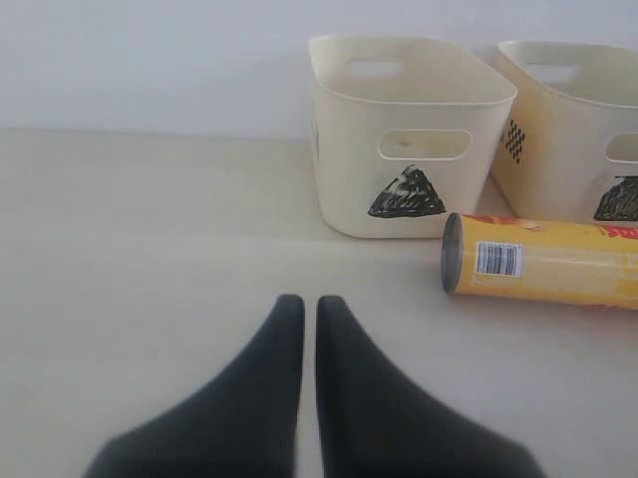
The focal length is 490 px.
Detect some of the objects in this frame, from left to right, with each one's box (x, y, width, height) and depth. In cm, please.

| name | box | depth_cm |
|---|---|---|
| white plastic bin | [310, 37, 206, 201] | 41.9 |
| orange cylindrical can | [442, 214, 196, 95] | 36.7 |
| white plastic bin | [492, 42, 146, 183] | 46.6 |

